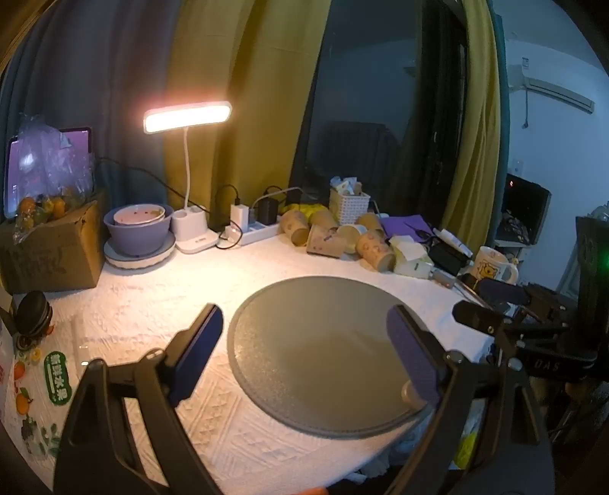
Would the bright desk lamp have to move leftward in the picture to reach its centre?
no

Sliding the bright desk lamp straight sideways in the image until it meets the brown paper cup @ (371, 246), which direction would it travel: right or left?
right

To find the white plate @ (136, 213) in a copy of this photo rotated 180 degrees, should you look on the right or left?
right

